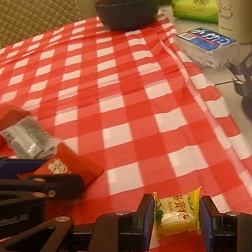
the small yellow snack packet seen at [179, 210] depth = 131 millimetres
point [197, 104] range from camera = 271 millimetres
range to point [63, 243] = 79 millimetres
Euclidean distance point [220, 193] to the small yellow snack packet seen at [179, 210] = 73 millimetres
